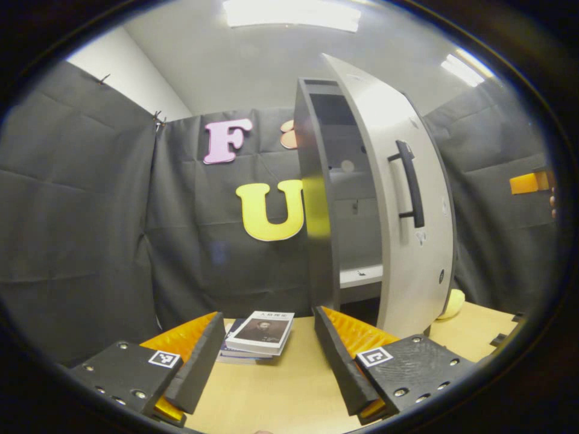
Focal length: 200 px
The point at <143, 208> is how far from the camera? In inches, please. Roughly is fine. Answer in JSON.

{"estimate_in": 33}

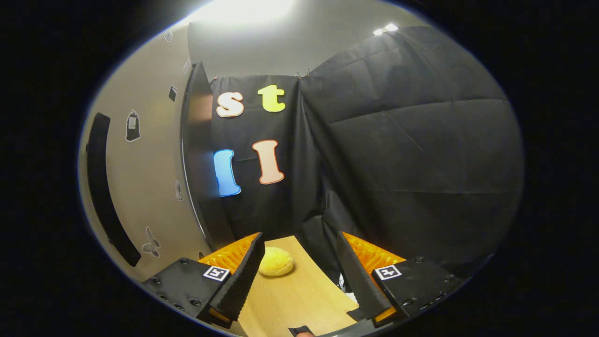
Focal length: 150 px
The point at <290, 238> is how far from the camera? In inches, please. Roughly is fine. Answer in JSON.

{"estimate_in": 31}

